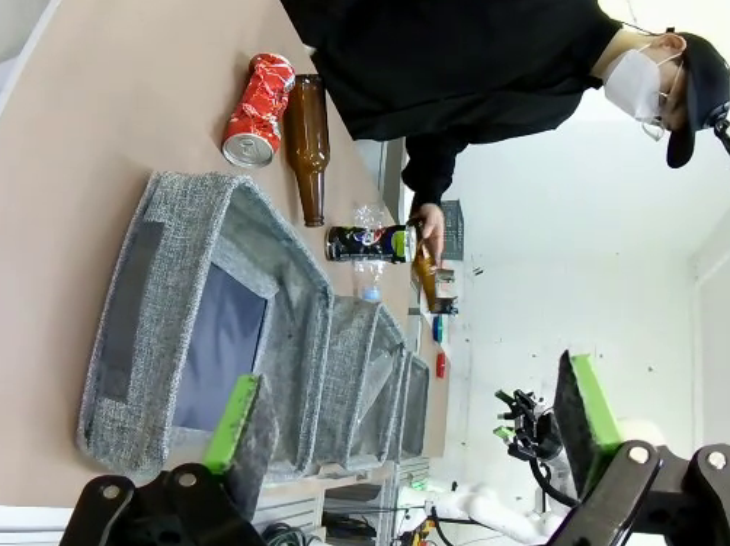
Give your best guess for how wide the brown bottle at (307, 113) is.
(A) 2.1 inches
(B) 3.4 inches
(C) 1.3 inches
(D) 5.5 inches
(A) 2.1 inches
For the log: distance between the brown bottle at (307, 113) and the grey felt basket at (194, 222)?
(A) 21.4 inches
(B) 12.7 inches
(B) 12.7 inches
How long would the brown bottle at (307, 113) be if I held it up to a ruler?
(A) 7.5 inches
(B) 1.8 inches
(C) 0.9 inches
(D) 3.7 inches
(A) 7.5 inches
